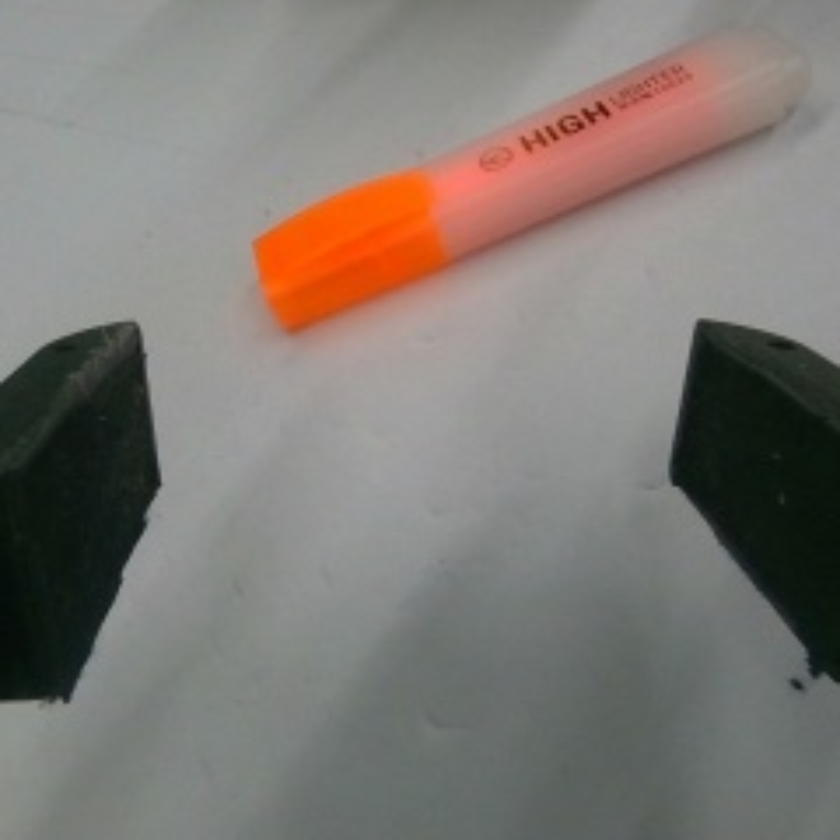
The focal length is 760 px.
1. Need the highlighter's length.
approximately 120 mm
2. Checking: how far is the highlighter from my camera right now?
approximately 153 mm
